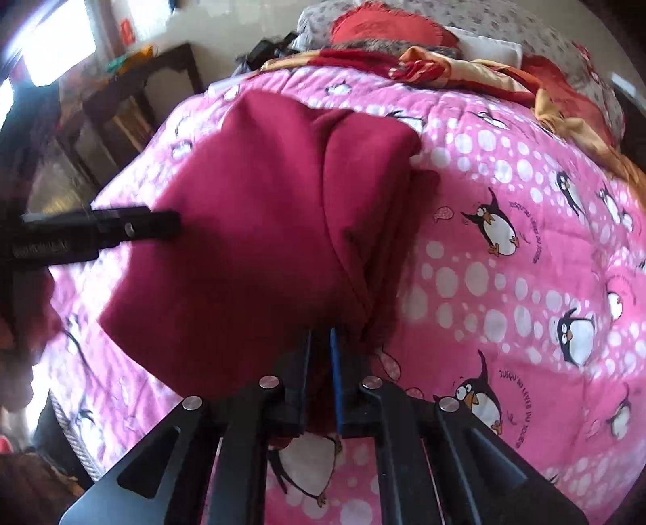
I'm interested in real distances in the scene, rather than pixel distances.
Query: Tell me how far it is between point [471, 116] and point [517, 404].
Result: 0.262 metres
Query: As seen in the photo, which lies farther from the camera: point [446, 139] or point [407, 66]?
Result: Point [407, 66]
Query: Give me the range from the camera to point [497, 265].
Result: 0.150 metres
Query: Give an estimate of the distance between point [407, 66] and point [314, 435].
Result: 0.403 metres
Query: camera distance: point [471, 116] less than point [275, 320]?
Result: No
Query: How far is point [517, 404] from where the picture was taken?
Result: 0.104 metres
